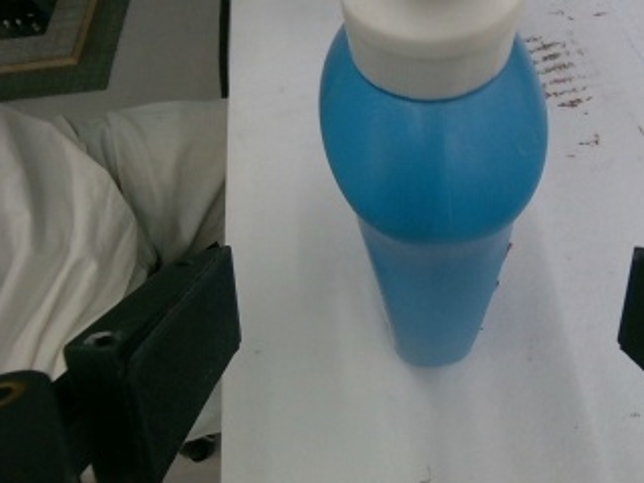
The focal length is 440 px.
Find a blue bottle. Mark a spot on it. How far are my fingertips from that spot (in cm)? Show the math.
Where the fingertips would meet: pixel (422, 274), depth ≈ 11.2 cm
Blue bottle: pixel (433, 127), depth ≈ 8.3 cm
Ahead = object depth - fingertip depth = 8.3 - 11.2 = -2.9 cm
Right of the fingertips ≈ 0.0 cm
Down from the fingertips ≈ -3.0 cm
Straight-line distance = √(ahead² + right² + down²) = √((-2.9)² + 0.0² + (-3.0)²) = 4.2 cm
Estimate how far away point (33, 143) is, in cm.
38.9
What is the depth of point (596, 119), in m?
0.29
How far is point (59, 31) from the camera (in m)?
1.29
